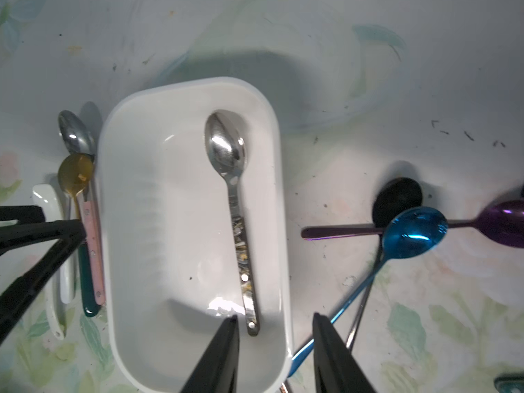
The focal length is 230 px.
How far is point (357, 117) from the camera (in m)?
0.228
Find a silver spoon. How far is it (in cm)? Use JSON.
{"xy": [224, 142], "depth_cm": 22.2}
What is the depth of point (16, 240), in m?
0.126
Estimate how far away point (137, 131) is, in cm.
23.9
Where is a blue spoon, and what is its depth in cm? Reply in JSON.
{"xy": [414, 232], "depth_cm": 19.8}
